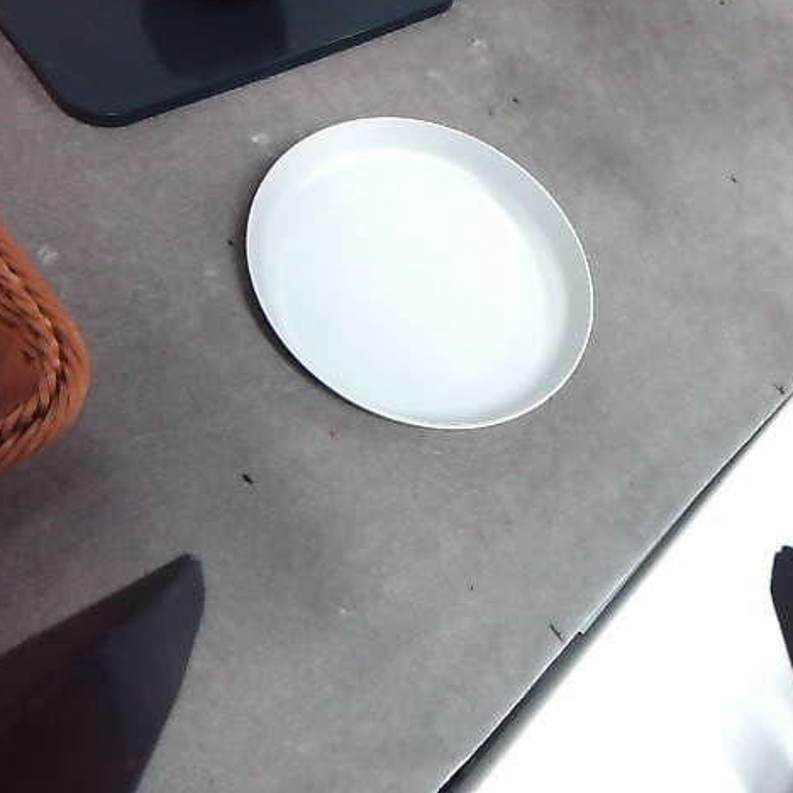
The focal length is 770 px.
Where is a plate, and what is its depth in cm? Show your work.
Position in the image: (419, 268)
Edges: (256, 191), (583, 355)
Size in the image = sqrt((583 - 256)**2 + (355 - 191)**2) = 366 px
Physical size ~ 19.0 cm
Distance = focal length * physical size / size in the image = 770 * 19.0 / 366 = 40.0 cm
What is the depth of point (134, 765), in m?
0.104
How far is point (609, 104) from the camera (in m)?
0.534
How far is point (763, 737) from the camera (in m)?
0.384
